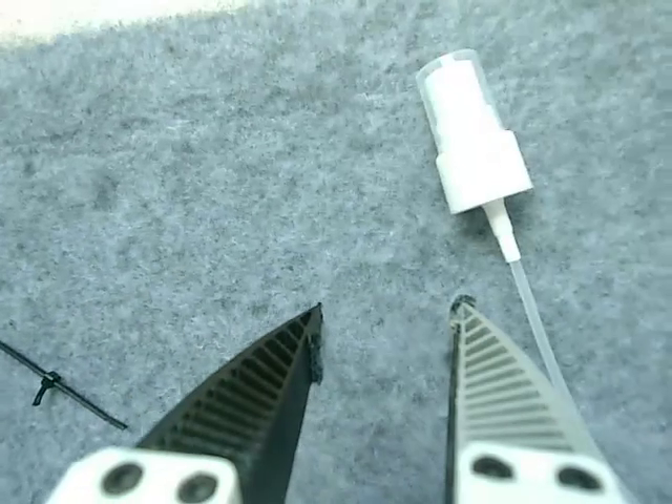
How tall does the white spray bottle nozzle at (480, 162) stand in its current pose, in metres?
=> roughly 0.020m
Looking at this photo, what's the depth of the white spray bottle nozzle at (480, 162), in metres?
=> roughly 0.124m
